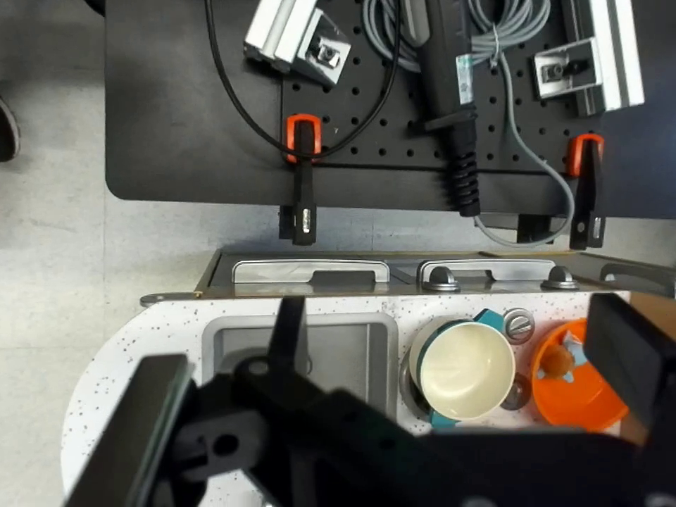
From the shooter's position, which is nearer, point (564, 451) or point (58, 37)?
point (564, 451)

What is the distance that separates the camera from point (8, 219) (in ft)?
3.755

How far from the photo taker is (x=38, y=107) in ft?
3.695

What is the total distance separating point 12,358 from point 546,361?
111.1 cm

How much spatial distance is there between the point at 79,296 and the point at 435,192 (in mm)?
978

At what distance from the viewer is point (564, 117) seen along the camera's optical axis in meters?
0.496

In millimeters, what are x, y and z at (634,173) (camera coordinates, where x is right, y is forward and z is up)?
(306, 521, 83)

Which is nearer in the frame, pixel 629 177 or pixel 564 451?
pixel 564 451

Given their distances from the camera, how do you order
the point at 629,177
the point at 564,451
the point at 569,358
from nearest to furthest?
the point at 564,451 < the point at 629,177 < the point at 569,358

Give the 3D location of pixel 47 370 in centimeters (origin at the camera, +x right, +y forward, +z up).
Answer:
(-64.8, 118.6, -26.3)

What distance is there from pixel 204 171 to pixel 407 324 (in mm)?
369

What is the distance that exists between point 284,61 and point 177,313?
1.194 feet

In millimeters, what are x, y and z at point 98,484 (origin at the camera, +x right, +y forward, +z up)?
(-35, 78, -34)

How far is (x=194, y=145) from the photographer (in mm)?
449

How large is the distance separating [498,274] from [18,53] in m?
1.064

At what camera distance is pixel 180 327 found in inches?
25.79

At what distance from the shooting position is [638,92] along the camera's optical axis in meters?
0.463

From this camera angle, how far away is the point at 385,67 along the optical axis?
0.462m

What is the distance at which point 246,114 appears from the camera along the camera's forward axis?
1.416 feet

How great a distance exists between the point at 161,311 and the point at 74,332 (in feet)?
2.174

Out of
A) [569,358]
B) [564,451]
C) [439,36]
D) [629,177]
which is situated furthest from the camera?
[569,358]

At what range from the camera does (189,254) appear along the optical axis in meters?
1.215

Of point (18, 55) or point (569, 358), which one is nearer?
point (569, 358)
